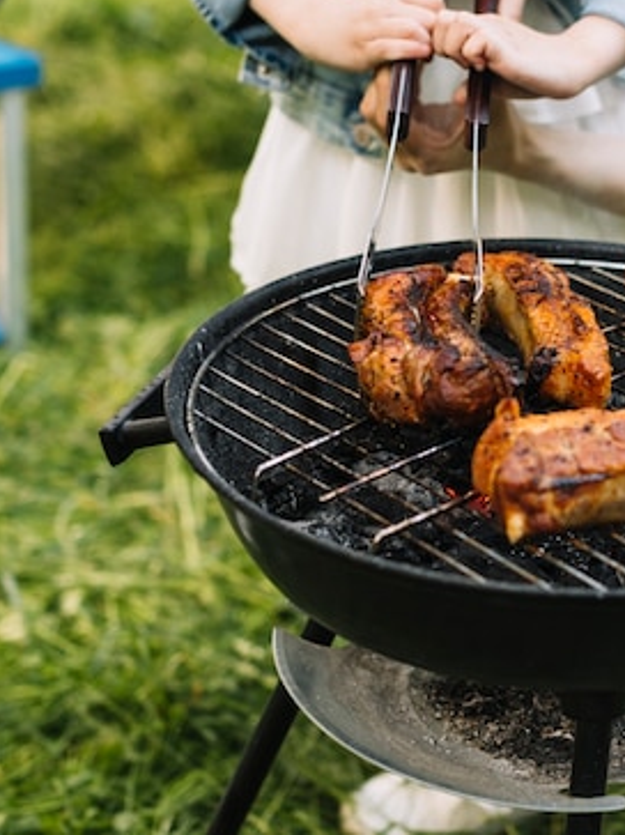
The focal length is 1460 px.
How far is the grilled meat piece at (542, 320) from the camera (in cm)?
195.0
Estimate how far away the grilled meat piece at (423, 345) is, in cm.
183.6
